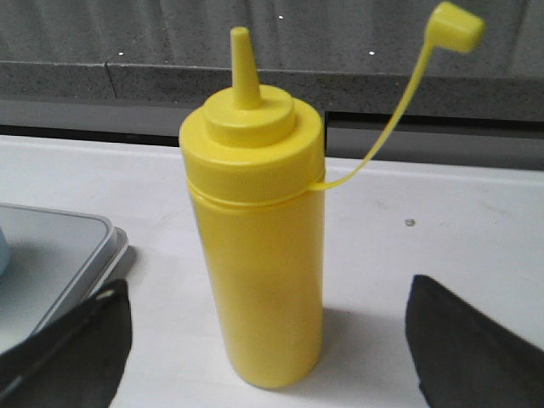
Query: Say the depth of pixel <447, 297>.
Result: 9.6 cm
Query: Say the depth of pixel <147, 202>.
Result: 40.1 cm
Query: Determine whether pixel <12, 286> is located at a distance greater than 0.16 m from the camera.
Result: Yes
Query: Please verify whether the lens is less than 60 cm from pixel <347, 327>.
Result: Yes
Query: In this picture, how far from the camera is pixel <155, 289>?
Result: 31.8 cm
